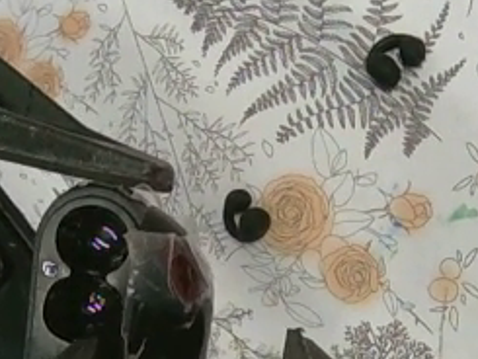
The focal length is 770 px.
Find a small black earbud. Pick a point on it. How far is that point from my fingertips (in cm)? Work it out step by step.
Where the fingertips would meet: at (192, 353), depth ≈ 14.9 cm
Small black earbud: at (248, 221), depth ≈ 37.8 cm
Forward = object depth − fingertip depth = 37.8 − 14.9 = 22.9 cm
Right of the fingertips ≈ 2.5 cm
Down from the fingertips ≈ -3.5 cm
Distance = √(forward² + right² + down²) = √(22.9² + 2.5² + (-3.5)²) = 23.3 cm
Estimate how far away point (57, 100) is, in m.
0.442
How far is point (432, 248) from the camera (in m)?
0.344
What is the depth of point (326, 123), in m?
0.369
